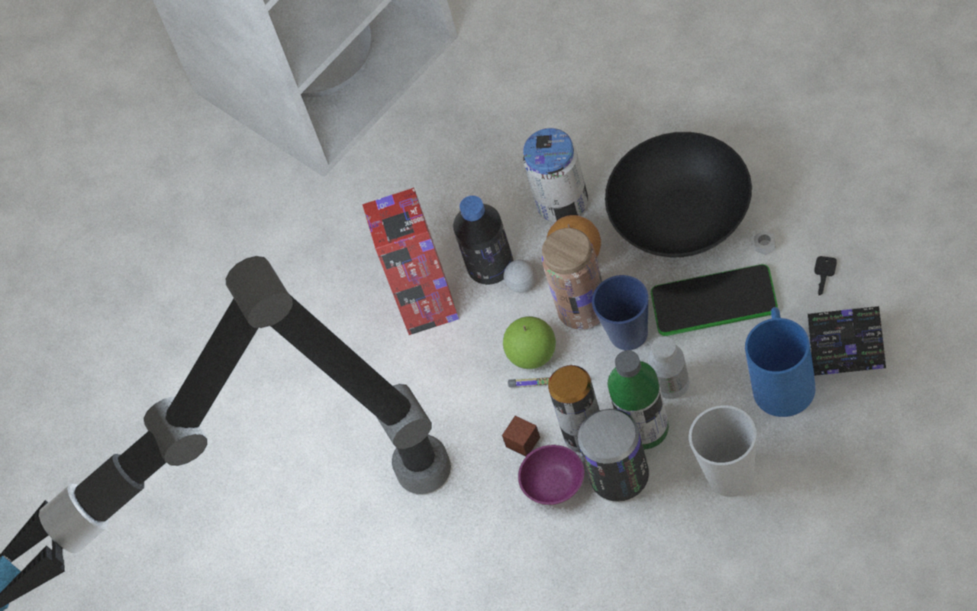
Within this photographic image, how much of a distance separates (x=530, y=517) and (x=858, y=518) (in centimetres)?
40.0

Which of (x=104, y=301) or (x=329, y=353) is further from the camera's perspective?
(x=104, y=301)

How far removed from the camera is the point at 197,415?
3.032 meters

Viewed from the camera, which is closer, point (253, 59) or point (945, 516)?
point (945, 516)

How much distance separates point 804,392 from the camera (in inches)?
130.88

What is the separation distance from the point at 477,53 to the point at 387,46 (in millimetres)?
125

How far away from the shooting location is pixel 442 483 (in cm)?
338.3

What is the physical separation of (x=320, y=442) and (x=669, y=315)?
47.2 centimetres

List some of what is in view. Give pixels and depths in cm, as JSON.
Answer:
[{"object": "bottle", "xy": [482, 240], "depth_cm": 344.5}, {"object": "box", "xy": [410, 261], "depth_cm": 337.4}]

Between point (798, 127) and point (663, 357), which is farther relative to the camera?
point (798, 127)

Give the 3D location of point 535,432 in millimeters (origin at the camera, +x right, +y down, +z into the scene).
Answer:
(58, 158, 3381)

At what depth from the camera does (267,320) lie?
9.677ft

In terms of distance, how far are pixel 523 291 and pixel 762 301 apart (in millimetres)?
306

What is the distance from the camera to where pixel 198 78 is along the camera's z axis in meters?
3.713

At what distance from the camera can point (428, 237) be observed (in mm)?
3341

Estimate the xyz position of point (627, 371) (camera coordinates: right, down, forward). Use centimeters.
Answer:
(16.4, 7.8, 323.5)

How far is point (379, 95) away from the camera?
3.702 m

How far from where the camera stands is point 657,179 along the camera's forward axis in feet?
11.664
